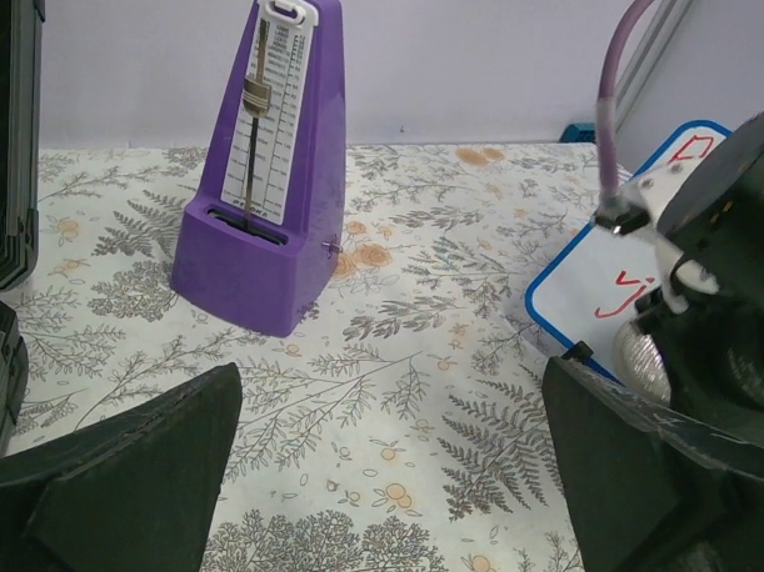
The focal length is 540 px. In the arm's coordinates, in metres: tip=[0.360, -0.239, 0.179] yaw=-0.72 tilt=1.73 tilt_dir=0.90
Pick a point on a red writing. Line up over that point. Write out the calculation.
Red writing: at (623, 281)
Going straight down, the gripper lands: below the image
Error right in the image ≈ 0.202 m
Error up in the image ≈ 0.221 m
Image right, in the arm's axes = (cos(yaw), sin(yaw)) = (cos(-0.72), sin(-0.72)) = (0.752, -0.659)
Image up, in the arm's axes = (-sin(yaw), cos(yaw)) = (0.659, 0.752)
Move = error right × image right + error up × image up = 0.202 × (0.752, -0.659) + 0.221 × (0.659, 0.752) = (0.298, 0.033) m
Target = tip + move = (0.360, -0.239) + (0.298, 0.033) = (0.658, -0.206) m
Length of the move = √(0.298² + 0.033²) = 0.300 m
Lined up to begin with (within 0.02 m)? 0.300 ≥ 0.02, so no
